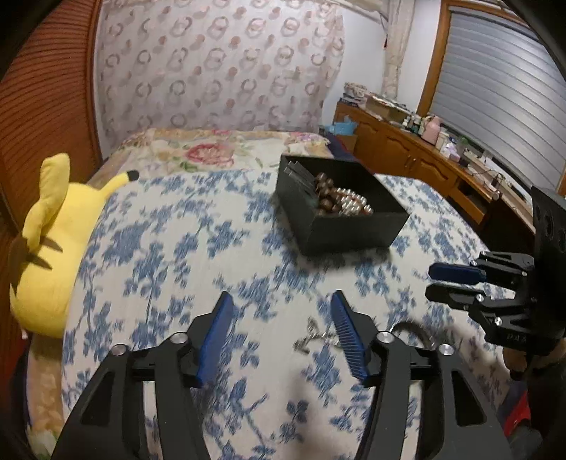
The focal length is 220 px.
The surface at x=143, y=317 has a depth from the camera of 0.150 m.
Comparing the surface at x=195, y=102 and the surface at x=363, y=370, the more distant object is the surface at x=195, y=102.
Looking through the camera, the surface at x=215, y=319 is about 0.092 m away.
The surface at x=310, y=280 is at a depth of 0.210 m.
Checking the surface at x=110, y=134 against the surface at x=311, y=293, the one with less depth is the surface at x=311, y=293.
